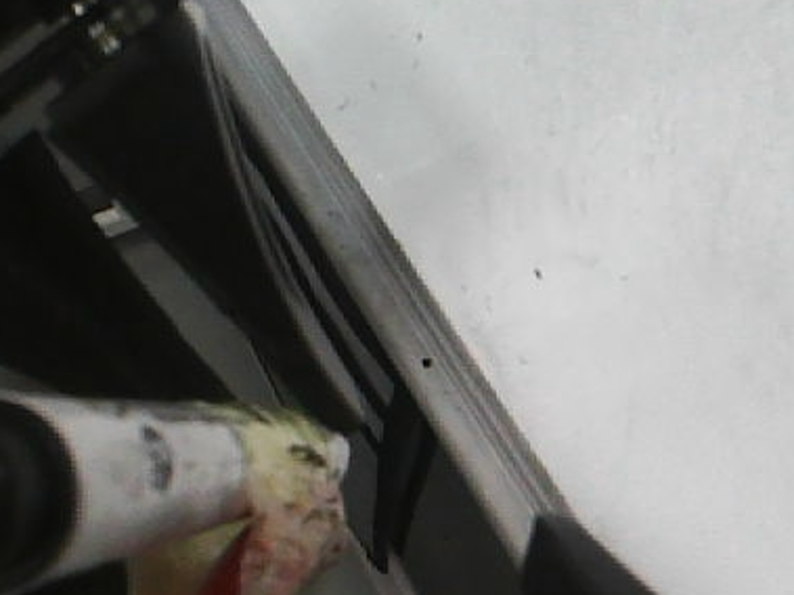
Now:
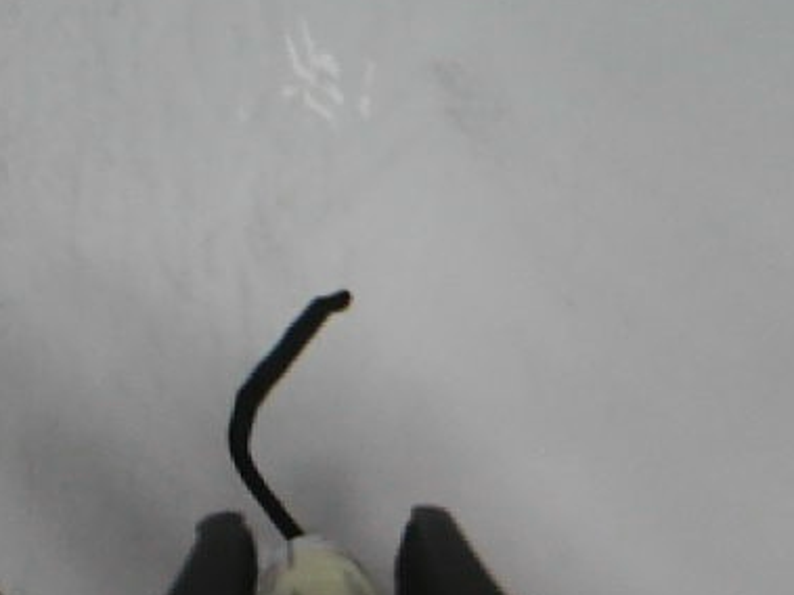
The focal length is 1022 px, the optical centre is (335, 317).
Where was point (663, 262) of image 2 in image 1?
out of view
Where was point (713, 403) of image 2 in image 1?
out of view
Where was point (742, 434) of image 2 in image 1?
out of view
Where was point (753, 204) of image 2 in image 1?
out of view
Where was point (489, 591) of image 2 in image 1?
on the gripper
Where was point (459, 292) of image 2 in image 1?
out of view
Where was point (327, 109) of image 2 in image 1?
out of view
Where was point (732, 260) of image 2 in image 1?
out of view
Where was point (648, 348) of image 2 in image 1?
out of view
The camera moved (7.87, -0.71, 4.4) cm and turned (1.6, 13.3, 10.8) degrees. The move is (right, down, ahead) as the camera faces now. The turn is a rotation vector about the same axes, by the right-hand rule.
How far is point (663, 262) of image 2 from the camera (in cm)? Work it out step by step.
In image 1: out of view, so can't triangulate
Estimated depth ≈ 15.6 cm
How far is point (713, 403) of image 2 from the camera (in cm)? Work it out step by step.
In image 1: out of view, so can't triangulate
Estimated depth ≈ 15.3 cm
